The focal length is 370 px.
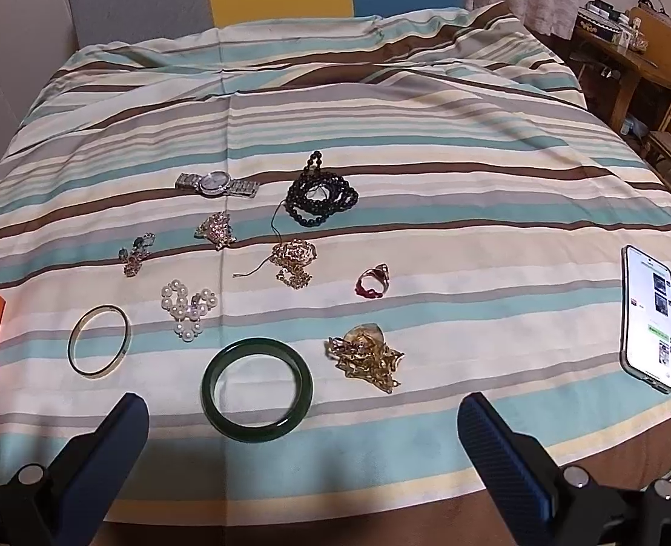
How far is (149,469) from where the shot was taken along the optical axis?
19.1cm

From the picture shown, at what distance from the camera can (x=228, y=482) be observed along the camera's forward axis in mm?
192

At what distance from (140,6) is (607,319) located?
1.118m

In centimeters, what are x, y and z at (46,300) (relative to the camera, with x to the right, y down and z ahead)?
(-25.9, 2.2, 26.2)

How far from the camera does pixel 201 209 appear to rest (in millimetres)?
338

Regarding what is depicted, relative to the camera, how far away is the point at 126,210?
0.336m

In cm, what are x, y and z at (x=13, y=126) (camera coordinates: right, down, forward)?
(-129.4, -63.7, 101.0)

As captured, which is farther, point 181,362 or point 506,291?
point 506,291

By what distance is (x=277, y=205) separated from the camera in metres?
0.342

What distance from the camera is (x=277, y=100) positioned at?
457 mm

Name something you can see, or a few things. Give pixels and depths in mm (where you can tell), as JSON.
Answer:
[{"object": "red ring", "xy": [372, 282]}, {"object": "silver watch", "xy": [215, 185], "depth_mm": 351}, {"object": "green bangle", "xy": [258, 388]}, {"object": "lit phone", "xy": [650, 319]}]

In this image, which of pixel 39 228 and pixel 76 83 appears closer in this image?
pixel 39 228

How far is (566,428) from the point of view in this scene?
0.701 feet

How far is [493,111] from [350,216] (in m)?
0.275

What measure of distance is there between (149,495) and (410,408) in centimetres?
17.7

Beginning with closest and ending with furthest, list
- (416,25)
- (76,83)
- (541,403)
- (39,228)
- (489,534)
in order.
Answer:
(489,534) < (541,403) < (39,228) < (76,83) < (416,25)

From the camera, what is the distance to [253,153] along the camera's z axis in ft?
1.284

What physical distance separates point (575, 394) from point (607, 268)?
0.158m
